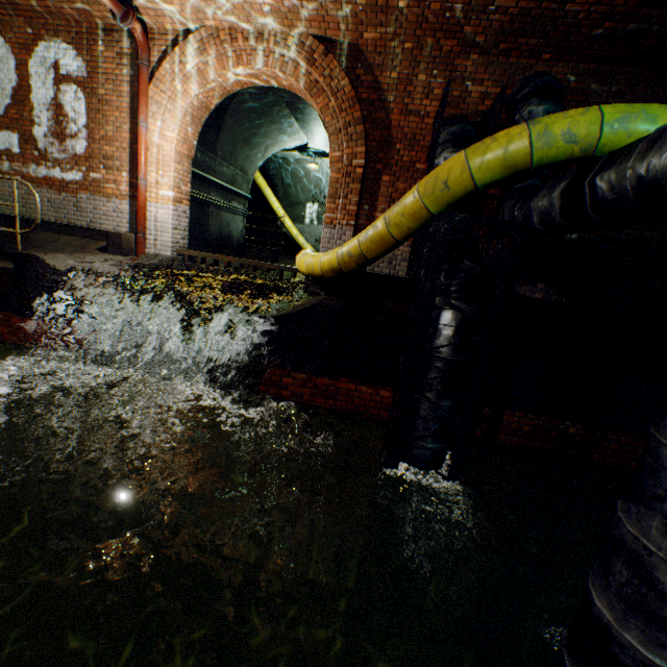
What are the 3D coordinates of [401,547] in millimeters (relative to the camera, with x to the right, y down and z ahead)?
(800, 2511, 3910)

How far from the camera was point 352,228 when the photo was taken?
630 cm

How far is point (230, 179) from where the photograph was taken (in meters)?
10.4

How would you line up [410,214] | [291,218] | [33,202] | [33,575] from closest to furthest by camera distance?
[410,214] → [33,575] → [33,202] → [291,218]

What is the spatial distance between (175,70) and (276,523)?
821 cm

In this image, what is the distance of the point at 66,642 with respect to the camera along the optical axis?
4.73m

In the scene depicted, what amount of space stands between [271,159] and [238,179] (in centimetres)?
477

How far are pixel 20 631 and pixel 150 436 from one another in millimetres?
3024

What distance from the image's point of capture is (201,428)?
5.43 meters

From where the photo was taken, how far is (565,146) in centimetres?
278

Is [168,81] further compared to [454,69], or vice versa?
[168,81]

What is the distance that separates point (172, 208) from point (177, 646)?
7.46 m

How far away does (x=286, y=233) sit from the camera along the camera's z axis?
1664 centimetres

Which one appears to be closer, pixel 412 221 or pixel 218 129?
pixel 412 221

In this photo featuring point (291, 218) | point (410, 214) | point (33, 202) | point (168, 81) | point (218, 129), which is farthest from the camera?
point (291, 218)

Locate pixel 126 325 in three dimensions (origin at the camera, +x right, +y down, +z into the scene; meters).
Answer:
(-3.20, -0.12, 5.15)

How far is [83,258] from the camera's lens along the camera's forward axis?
18.3 feet

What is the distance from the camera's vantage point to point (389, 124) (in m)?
5.94

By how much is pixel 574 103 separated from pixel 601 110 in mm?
3860

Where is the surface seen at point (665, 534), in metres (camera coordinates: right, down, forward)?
(1.56, 0.95, 1.57)

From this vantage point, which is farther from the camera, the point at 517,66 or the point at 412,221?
the point at 517,66

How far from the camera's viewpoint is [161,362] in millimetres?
5285

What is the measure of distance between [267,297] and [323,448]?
145 inches
